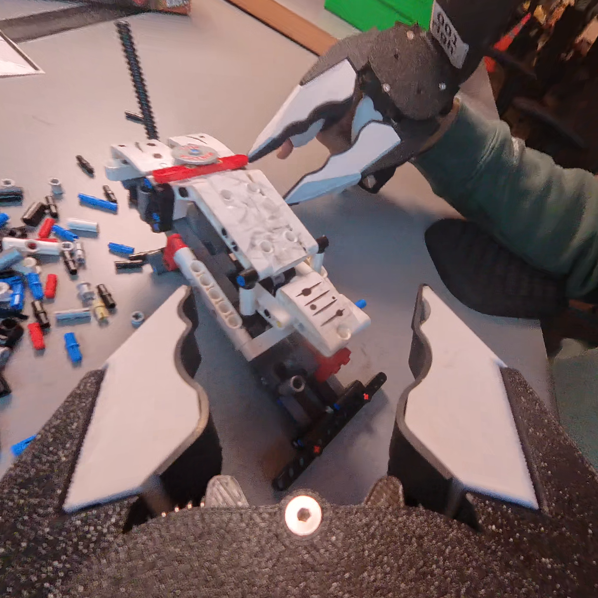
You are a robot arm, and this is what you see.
Input: What's the distance to the red beam @ <200, 169> from the camera position?
Output: That's 6.5 inches.
Input: what is distance of the brick-built model car @ <245, 251> to the camera
Output: It's 5.7 inches away.
Input: Range to point <400, 37>?
Output: The depth is 9.5 inches.
Input: For this image, determine the depth of point <49, 499>.
Output: Around 2.3 inches.
Input: I'd like the distance from the camera to point <508, 362>.
Output: That's 11.1 inches.
Input: Looking at this photo, what's the depth of point <18, 401>?
Output: Looks like 6.0 inches.
